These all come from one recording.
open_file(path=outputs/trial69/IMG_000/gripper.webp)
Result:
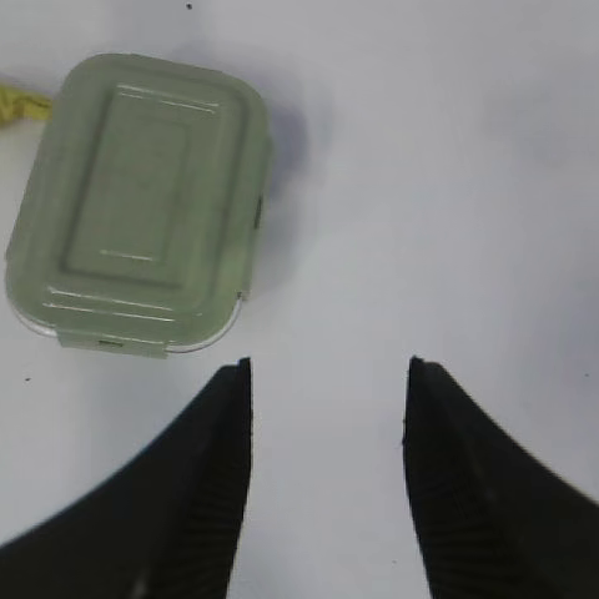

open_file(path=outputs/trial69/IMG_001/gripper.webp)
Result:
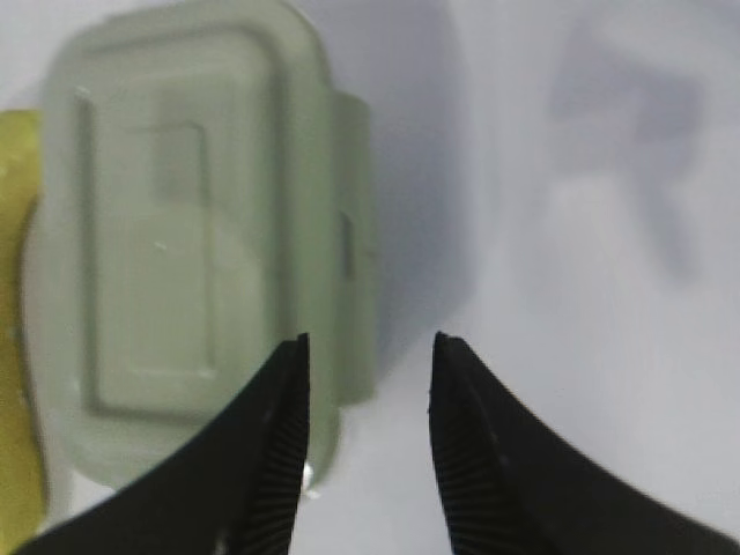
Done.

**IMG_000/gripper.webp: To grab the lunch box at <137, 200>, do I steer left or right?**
left

